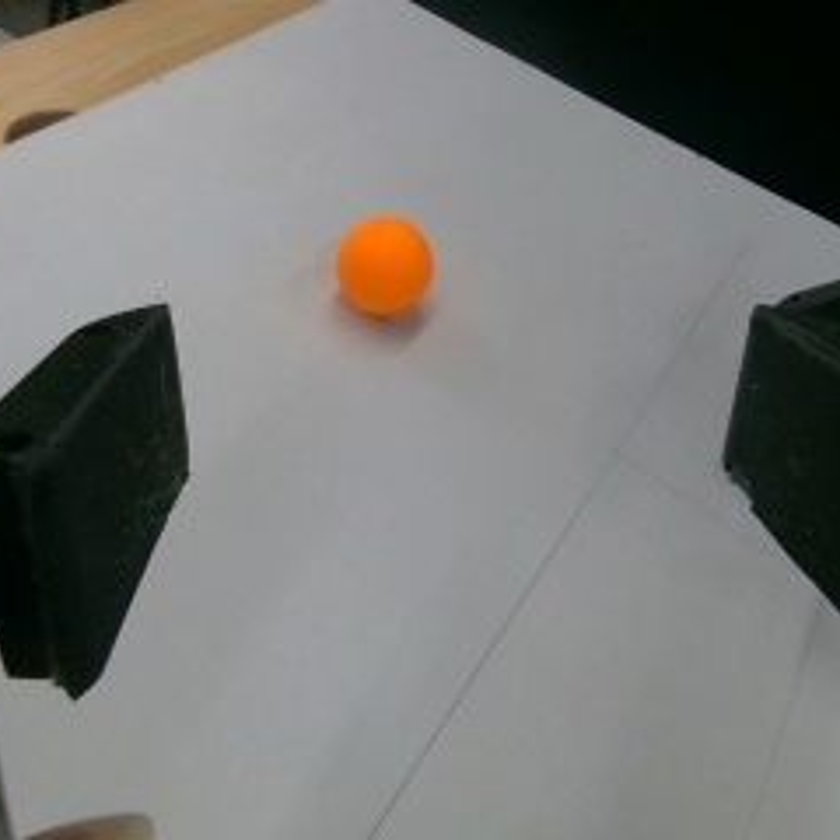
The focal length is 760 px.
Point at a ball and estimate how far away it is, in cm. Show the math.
Pixel: (386, 264)
Opposite edges: (372, 315), (397, 217)
Size in the image = √((397 - 372)² + (315 - 217)²) = 101 px
True size ≈ 4.0 cm
Depth = focal length · true size / size in the image = 760 · 4.0 / 101 = 30.1 cm
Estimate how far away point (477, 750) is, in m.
0.225
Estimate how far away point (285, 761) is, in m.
0.212
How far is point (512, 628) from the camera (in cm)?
25.1
